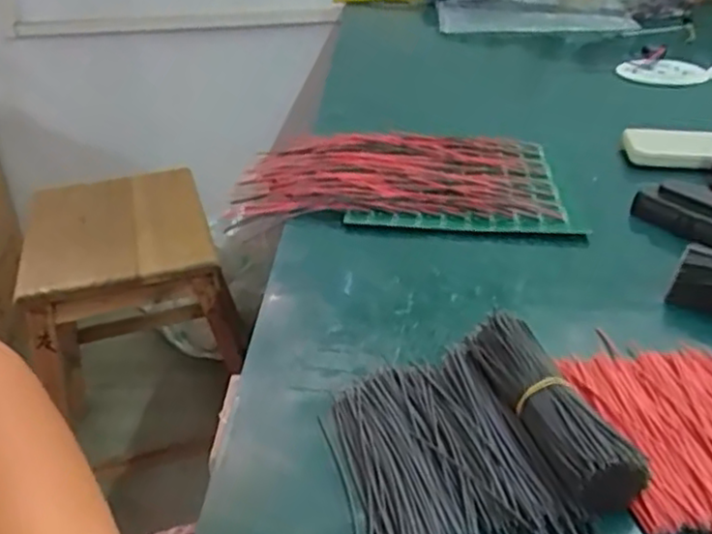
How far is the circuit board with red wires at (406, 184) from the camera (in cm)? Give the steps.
Edges: (225, 228), (589, 233)
Actual size ~ 33.9 cm
Size in pixels = sqrt((589 - 225)**2 + (233 - 228)**2) = 364 px
Focal length ~ 700 px
Depth = focal length * actual size / size in pixels = 700 * 33.9 / 364 = 65.2 cm
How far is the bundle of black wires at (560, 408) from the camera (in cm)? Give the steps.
Edges: (476, 329), (630, 503)
Actual size ~ 11.9 cm
Size in pixels = sqrt((630 - 476)**2 + (503 - 329)**2) = 232 px
Depth = focal length * actual size / size in pixels = 700 * 11.9 / 232 = 35.9 cm
